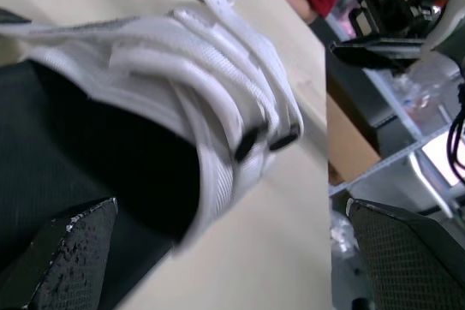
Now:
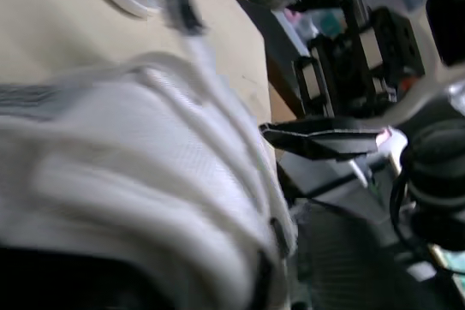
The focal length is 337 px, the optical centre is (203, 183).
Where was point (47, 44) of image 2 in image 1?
[160, 8]
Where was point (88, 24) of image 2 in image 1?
[183, 4]
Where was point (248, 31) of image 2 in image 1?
[308, 39]
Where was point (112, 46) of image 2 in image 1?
hidden
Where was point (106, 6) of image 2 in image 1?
out of view
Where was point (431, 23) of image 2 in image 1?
out of view
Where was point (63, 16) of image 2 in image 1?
out of view
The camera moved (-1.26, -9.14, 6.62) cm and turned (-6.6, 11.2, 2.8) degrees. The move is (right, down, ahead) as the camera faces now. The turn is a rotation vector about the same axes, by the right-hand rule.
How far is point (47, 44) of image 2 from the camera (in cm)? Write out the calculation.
Match in image 1: (160, 8)
Lens distortion: small
With the camera's turn undone = (160, 8) rotated by (6.6, -11.2, -2.8) degrees = (74, -51)
Shift in y = -51 - 44 = -95 px
Pixels from centre = -51 - 183 = -234 px
Depth = (focal length * move down - pixels from centre * move ahead) / shift = (337 * (-9.14) - (-234) * 6.62) / (-95) = (-3080.18 - (-1549.08)) / (-95) = -1531.1 / (-95) = 16.1 cm
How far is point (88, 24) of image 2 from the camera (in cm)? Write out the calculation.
Match in image 1: (183, 4)
Lens distortion: small
With the camera's turn undone = (183, 4) rotated by (6.6, -11.2, -2.8) degrees = (100, -54)
Shift in y = -54 - 24 = -78 px
Pixels from centre = -54 - 183 = -237 px
Depth = (focal length * move down - pixels from centre * move ahead) / shift = (337 * (-9.14) - (-237) * 6.62) / (-78) = (-3080.18 - (-1568.94)) / (-78) = -1511.24 / (-78) = 19.4 cm
